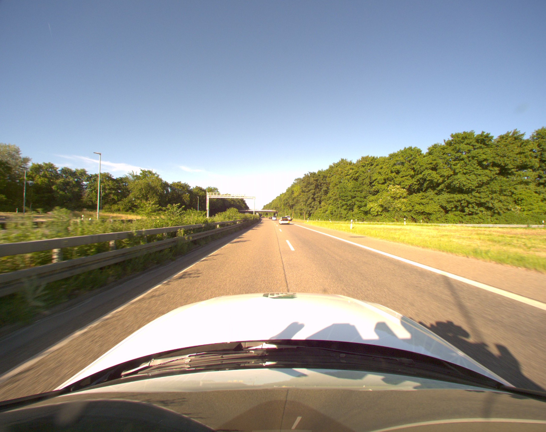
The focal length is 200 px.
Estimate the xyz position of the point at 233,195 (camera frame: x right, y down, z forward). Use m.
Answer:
(-14.81, -6.41, 70.19)

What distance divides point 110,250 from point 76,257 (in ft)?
3.14

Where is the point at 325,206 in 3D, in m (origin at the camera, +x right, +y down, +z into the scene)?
(13.46, -2.28, 56.61)

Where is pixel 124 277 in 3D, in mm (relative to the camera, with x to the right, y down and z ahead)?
(-3774, 1541, 5060)

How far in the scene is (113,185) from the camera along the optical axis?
73.3 m

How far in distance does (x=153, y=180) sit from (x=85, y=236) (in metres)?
83.9

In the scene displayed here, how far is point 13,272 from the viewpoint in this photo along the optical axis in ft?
10.0

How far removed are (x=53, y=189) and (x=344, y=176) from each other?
279 ft

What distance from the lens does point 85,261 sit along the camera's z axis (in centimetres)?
418

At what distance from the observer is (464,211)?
114 ft

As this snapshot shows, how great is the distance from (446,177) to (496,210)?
730 centimetres

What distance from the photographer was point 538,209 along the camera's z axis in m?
26.3

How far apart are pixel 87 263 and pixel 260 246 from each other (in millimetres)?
6903

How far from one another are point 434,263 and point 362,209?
36839 millimetres

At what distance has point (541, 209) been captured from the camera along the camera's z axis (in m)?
26.1

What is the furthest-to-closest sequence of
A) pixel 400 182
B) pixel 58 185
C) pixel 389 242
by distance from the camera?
1. pixel 58 185
2. pixel 400 182
3. pixel 389 242

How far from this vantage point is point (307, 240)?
513 inches

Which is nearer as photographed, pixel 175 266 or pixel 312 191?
pixel 175 266

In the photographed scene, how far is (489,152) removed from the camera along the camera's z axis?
28191 millimetres

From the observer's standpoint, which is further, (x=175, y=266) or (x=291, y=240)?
(x=291, y=240)

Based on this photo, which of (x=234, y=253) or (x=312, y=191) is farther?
(x=312, y=191)

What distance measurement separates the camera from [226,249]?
380 inches

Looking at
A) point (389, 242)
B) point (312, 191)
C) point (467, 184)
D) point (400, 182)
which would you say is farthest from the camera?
point (312, 191)
